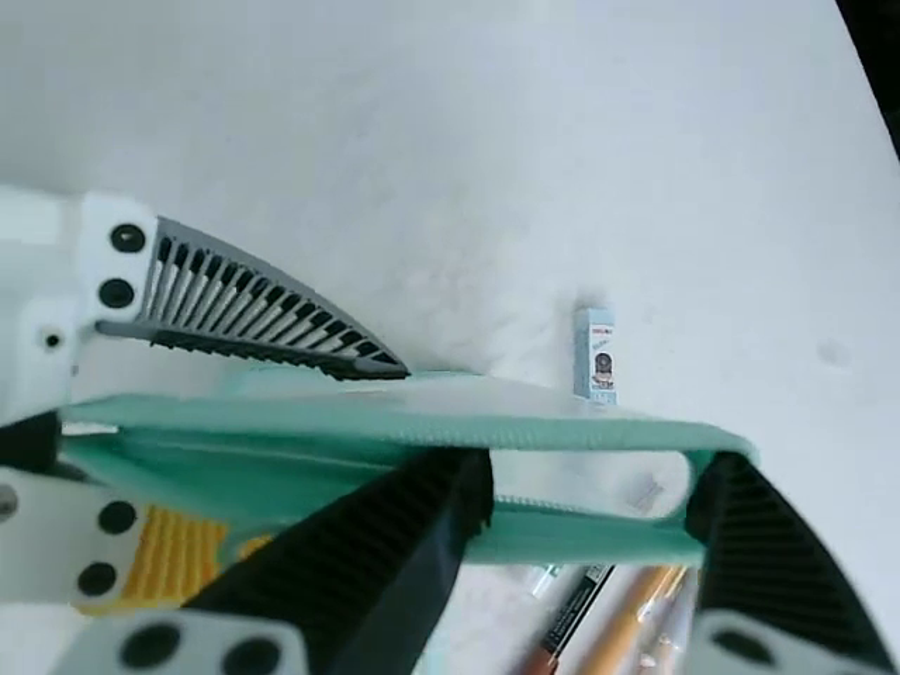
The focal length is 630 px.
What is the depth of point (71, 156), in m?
0.250
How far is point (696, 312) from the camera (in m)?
0.310
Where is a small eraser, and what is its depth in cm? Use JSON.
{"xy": [595, 324], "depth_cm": 30.0}
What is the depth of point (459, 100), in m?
0.280
